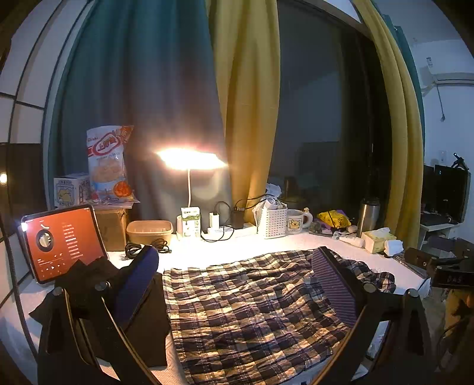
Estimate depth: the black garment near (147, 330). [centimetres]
It's about 22.7 cm away.
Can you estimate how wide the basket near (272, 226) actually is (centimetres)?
That'd be about 10.8 cm.
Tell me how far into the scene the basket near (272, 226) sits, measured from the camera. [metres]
Roughly 0.679 m from the viewpoint.
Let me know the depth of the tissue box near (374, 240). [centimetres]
The tissue box near (374, 240) sits about 47.7 cm away.
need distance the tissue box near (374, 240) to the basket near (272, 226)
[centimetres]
roughly 39.4 cm
